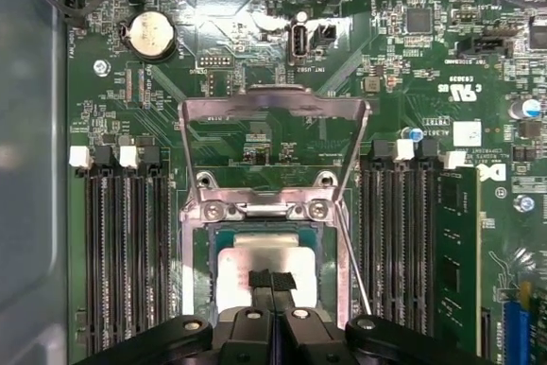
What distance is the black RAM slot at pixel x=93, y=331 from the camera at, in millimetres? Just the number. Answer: 169
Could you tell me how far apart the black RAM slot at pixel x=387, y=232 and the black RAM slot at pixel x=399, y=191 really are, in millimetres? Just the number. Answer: 19
